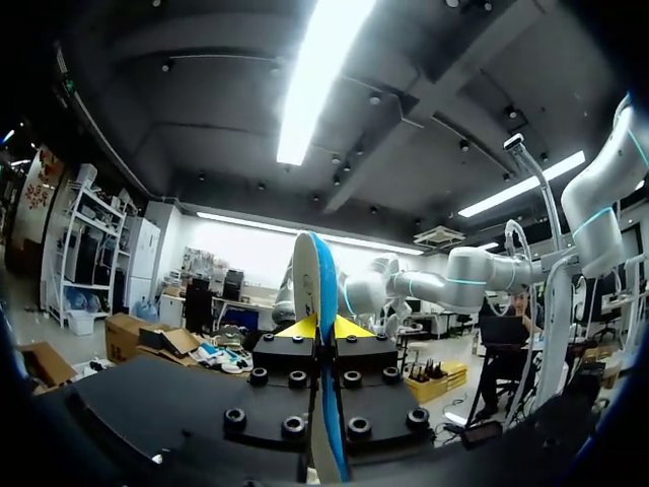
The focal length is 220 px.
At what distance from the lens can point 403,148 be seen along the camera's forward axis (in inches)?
120.50

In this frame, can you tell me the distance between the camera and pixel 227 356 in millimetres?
1163

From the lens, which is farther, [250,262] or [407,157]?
[250,262]

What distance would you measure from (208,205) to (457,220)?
5.907 m

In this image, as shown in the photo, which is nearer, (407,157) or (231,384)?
(231,384)

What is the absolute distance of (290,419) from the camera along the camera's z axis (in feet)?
0.148

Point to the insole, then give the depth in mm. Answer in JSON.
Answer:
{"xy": [319, 293], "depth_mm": 106}

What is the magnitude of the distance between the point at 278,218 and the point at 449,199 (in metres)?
3.855

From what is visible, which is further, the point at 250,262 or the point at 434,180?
the point at 250,262

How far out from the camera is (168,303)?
9.745 ft

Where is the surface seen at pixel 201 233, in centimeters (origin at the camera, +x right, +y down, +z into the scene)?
(-295.7, -10.5, 444.9)

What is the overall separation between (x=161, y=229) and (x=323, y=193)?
12.197 feet

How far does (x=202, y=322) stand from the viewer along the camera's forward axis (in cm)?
295.2

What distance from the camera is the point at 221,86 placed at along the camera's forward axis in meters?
1.985

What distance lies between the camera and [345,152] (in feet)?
10.804

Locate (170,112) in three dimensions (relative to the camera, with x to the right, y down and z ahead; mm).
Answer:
(-2405, -1948, 2215)

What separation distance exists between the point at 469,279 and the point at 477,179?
13.251 ft

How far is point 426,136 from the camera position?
105.76 inches
